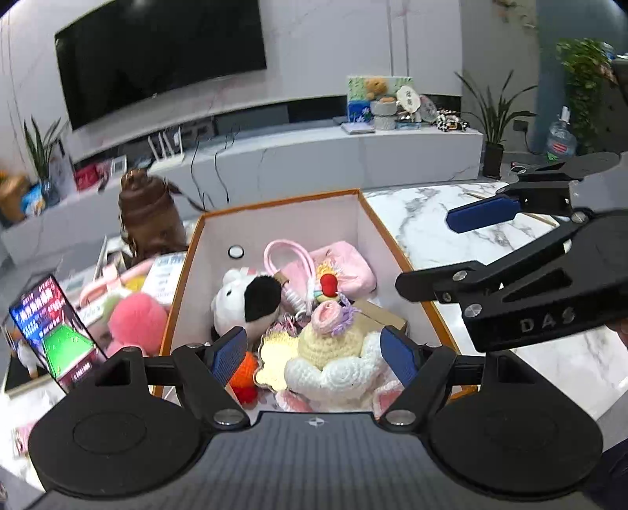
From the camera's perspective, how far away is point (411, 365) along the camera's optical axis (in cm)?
10.5

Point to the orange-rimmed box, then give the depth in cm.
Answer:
[360, 200], 37.1 cm

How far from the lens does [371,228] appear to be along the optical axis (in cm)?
34.1

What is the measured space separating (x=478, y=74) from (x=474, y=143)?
528 millimetres

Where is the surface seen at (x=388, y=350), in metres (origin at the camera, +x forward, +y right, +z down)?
(0.130, 0.034, 0.041)

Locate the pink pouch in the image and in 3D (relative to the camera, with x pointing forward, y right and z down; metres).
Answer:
[346,265], at (0.379, 0.039, 0.004)

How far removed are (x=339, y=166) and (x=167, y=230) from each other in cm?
113.6

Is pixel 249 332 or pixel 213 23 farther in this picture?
pixel 213 23

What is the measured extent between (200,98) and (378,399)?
5.409ft

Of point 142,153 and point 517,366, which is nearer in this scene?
point 517,366

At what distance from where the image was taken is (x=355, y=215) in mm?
399

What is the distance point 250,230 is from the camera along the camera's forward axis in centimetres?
38.9

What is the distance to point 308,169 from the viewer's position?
1.430 m

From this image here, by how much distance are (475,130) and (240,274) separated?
171.9cm

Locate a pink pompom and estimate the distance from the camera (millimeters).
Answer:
(135, 314), 305 millimeters

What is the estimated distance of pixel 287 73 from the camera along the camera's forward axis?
1.328m

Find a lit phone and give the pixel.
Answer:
[55, 330]

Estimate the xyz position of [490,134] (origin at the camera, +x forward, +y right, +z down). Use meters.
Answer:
(1.499, 1.107, -0.814)

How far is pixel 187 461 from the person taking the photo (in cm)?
4.3

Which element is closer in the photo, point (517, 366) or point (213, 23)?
point (517, 366)

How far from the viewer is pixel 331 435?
0.175 ft
